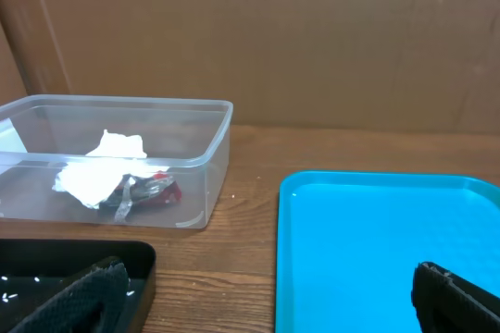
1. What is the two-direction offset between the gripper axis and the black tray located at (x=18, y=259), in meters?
Left 0.243 meters, down 0.133 meters.
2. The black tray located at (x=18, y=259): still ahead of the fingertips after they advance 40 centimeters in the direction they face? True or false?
False.
